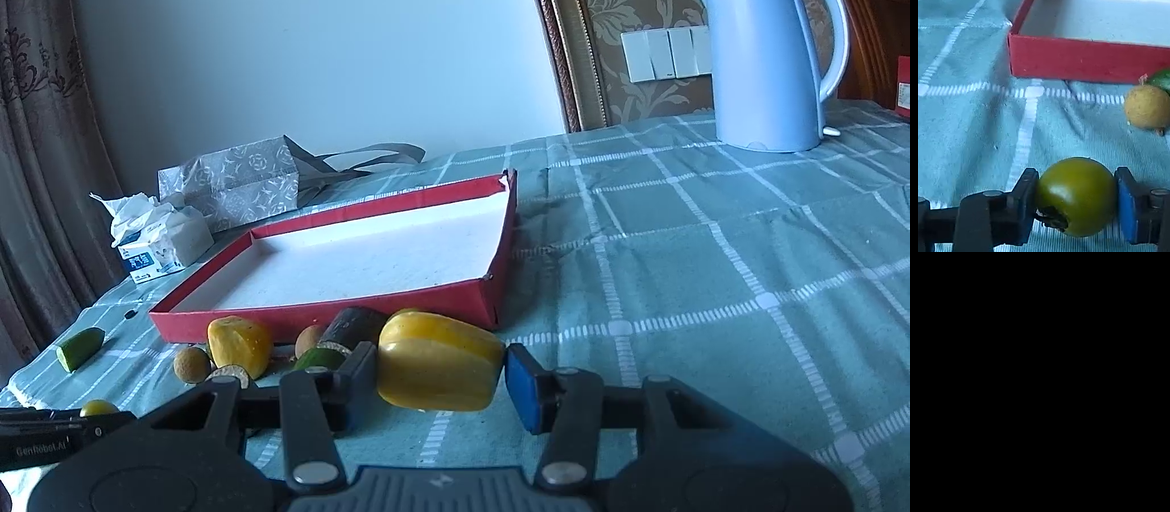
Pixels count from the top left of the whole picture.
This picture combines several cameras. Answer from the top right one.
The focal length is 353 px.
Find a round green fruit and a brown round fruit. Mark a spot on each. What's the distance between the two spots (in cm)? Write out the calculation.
Round green fruit: at (1078, 196), depth: about 12.6 cm
Brown round fruit: at (1148, 106), depth: about 20.3 cm
Gap in the image plane: about 5.1 cm
Depth gap = 20.3 - 12.6 = 7.7 cm
Straight-line distance = sqrt(gap in the image plane^2 + depth gap^2) = sqrt(5.1^2 + 7.7^2) = 9.2 cm
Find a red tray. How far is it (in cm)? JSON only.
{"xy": [1104, 62], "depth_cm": 24.0}
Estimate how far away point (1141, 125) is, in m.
0.207
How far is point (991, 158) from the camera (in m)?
0.189
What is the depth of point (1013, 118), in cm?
21.8
